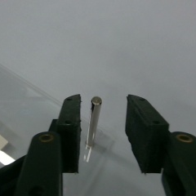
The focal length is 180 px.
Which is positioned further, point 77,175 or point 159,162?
point 77,175

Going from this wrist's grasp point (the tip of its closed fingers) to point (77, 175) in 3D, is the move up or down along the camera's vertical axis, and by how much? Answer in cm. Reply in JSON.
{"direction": "down", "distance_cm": 5.4}

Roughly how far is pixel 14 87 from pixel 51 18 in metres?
0.099

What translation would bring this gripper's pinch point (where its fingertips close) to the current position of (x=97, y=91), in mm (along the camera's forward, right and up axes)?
(59, -3, 15)

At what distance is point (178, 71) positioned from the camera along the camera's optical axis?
0.179 metres

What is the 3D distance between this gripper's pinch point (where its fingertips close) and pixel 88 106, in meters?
0.055

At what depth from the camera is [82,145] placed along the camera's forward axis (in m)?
0.151

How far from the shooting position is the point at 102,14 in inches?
8.41

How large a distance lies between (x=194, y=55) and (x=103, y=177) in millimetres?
150

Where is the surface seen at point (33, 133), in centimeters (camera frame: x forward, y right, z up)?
(15.6, -5.8, -3.2)

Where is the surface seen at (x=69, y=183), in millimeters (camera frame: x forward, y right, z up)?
(139, -23, -68)

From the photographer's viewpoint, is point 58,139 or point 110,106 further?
point 110,106

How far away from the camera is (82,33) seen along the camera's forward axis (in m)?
0.202

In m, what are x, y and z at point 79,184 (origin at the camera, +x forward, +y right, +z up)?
(0.139, -0.015, -0.068)

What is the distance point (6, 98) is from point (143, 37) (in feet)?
0.520

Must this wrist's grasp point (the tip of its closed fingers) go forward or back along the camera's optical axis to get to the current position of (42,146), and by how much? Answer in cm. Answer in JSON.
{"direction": "back", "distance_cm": 4.8}

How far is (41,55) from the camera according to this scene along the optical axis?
0.627ft

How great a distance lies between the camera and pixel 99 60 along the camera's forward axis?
187 mm

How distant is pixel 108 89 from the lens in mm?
173

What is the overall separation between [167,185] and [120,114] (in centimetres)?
9.6

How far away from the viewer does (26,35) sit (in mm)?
203

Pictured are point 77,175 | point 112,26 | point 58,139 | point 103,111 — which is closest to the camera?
point 58,139

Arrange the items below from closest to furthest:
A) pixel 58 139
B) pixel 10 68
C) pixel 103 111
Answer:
1. pixel 58 139
2. pixel 103 111
3. pixel 10 68

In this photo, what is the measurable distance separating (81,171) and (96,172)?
1.2 centimetres

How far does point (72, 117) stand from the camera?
0.079 meters

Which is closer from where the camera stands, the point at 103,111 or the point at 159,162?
the point at 159,162

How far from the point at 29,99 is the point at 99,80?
0.231ft
